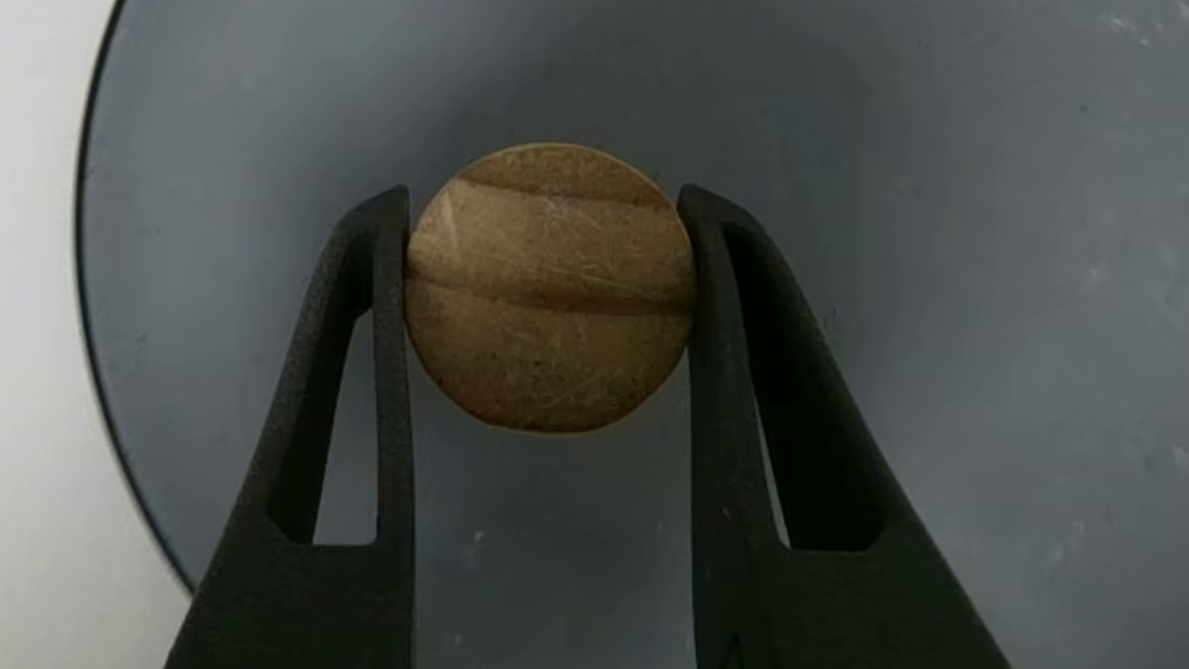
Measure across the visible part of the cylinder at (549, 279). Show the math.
Physical size ≈ 3.9 cm
Opposite edges: (549, 143), (549, 432)
Size in the image = 432 - 143 = 289 px
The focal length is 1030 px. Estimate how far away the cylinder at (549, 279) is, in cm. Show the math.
Depth = focal length · physical size / size in the image = 1030 · 3.9 / 289 = 13.9 cm
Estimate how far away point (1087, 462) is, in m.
0.186
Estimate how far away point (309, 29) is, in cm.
20.4
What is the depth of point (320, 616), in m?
0.087
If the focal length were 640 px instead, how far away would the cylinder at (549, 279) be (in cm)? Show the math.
Depth = focal length · physical size / size in the image = 640 · 3.9 / 289 = 8.6 cm
